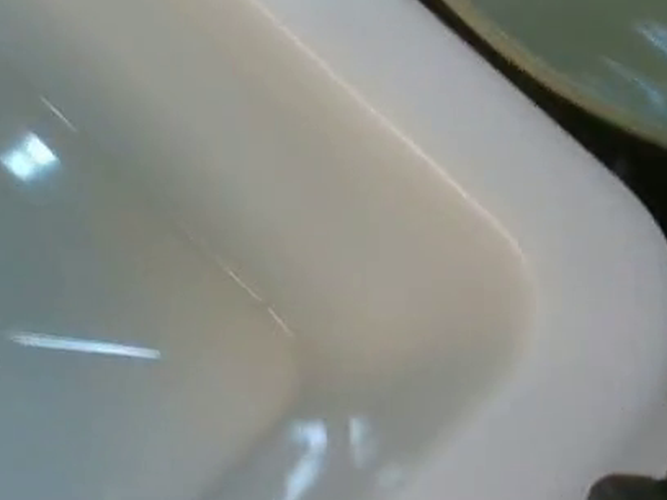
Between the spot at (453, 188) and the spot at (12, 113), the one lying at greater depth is the spot at (12, 113).
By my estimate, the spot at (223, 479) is 35.7 centimetres from the camera.
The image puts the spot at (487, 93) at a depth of 23.3 centimetres.
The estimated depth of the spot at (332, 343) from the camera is 35.1 centimetres.
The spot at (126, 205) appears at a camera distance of 36.6 centimetres.
